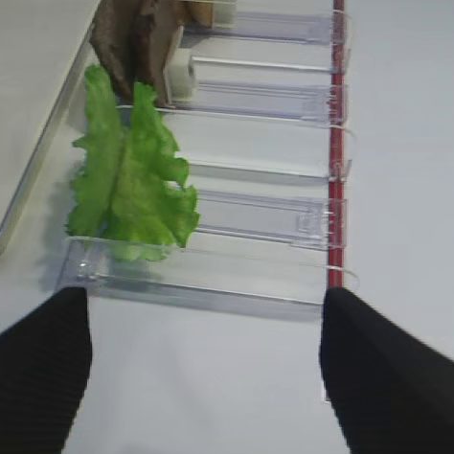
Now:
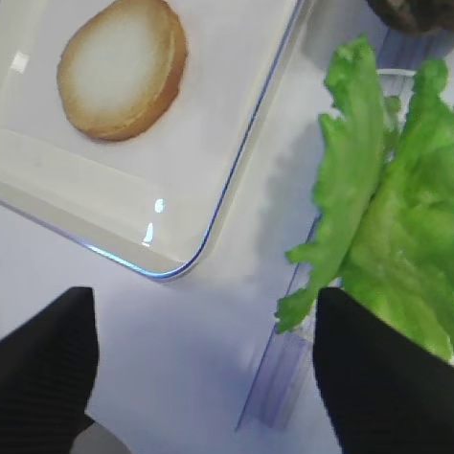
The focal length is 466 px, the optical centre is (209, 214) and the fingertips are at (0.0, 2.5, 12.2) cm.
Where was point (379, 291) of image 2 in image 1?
[131, 229]
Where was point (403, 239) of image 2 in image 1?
[137, 167]
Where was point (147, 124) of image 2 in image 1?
out of view
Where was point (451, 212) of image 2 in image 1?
[154, 133]
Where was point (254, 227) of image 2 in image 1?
[42, 228]
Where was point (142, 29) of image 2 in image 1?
out of view
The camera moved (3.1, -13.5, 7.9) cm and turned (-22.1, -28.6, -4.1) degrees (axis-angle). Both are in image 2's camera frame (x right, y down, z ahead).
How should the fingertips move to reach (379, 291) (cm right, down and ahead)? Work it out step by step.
Match in image 1: (131, 229)
Lens distortion: small
With the camera's turn undone = (131, 229) rotated by (22.1, 28.6, 4.1) degrees = (383, 37)
Shift in y = 37 - 291 = -254 px
Pixels from centre = 37 - 214 = -177 px
Depth = (focal length * move down - pixels from centre * move ahead) / shift = (466 * (-13.5) - (-177) * 7.9) / (-254) = (-6291 - (-1398.3)) / (-254) = -4892.7 / (-254) = 19.3 cm
Right of the camera = (x - centre x) * depth / focal length = (379 - 209) * 19.3 / 466 = 7.0 cm
Down from the camera = (y - centre y) * depth / focal length = (291 - 214) * 19.3 / 466 = 3.2 cm
From the fingertips = (right, down, depth) - fingertips = (7.0, 3.2, 19.3) - (0.0, 2.5, 12.2) = (7.0, 0.7, 7.1) cm
Between the fingers? no
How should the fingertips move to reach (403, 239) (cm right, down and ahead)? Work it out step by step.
Match in image 1: (137, 167)
Lens distortion: small
With the camera's turn undone = (137, 167) rotated by (22.1, 28.6, 4.1) degrees = (399, -42)
Shift in y = -42 - 239 = -281 px
Pixels from centre = -42 - 214 = -256 px
Depth = (focal length * move down - pixels from centre * move ahead) / shift = (466 * (-13.5) - (-256) * 7.9) / (-281) = (-6291 - (-2022.4)) / (-281) = -4268.6 / (-281) = 15.2 cm
Right of the camera = (x - centre x) * depth / focal length = (403 - 209) * 15.2 / 466 = 6.3 cm
Down from the camera = (y - centre y) * depth / focal length = (239 - 214) * 15.2 / 466 = 0.8 cm
From the fingertips = (right, down, depth) - fingertips = (6.3, 0.8, 15.2) - (0.0, 2.5, 12.2) = (6.3, -1.7, 3.0) cm
Between the fingers? no
